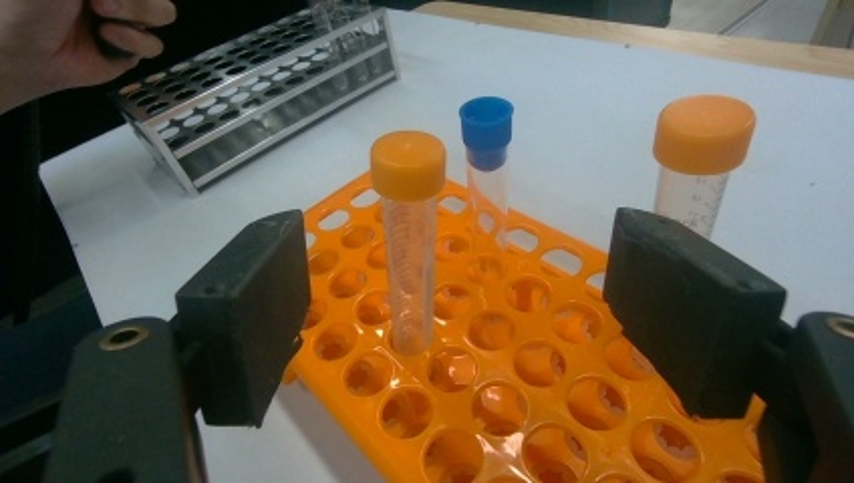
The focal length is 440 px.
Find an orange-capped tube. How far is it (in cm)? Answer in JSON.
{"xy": [407, 153], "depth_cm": 11.5}
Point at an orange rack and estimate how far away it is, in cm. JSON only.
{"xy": [532, 401], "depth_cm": 14.6}
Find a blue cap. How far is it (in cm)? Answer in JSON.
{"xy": [488, 111], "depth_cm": 13.4}
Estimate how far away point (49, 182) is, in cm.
44.5
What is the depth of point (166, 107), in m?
0.34
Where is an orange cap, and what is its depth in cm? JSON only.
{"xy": [703, 133], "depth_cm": 10.2}
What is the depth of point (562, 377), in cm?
15.1
